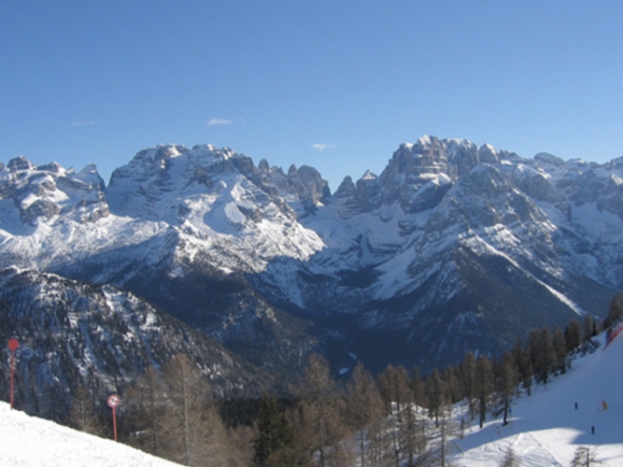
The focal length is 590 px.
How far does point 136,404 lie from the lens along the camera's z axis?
66656 millimetres

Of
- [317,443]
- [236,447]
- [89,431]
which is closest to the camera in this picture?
[317,443]

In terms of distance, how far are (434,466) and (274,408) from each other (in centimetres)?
2412

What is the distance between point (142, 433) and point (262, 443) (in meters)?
17.5

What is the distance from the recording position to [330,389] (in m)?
46.7

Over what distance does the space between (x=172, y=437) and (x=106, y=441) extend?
50.1 feet

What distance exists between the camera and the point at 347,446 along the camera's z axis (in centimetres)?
5055

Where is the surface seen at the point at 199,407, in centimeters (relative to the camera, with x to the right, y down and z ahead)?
(-964, 1505, 5123)

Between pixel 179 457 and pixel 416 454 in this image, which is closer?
pixel 179 457

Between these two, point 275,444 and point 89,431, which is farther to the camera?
point 89,431

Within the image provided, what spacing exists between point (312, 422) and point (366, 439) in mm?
14711

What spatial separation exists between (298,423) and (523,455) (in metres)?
26.4

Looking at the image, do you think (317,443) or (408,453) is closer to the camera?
(317,443)

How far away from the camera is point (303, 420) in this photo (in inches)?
2114

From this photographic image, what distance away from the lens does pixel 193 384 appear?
50.9 metres

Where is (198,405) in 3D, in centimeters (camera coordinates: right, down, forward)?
(-966, 1481, 5095)

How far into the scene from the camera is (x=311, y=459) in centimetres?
4770

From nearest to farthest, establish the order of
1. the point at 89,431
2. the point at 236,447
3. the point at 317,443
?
the point at 317,443
the point at 89,431
the point at 236,447

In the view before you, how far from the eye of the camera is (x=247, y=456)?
232 feet

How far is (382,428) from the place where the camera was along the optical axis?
5951 centimetres

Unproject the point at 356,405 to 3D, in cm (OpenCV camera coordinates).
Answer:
(446, 1718, 5881)

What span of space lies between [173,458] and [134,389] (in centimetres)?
1262

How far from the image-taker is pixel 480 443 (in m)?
72.4
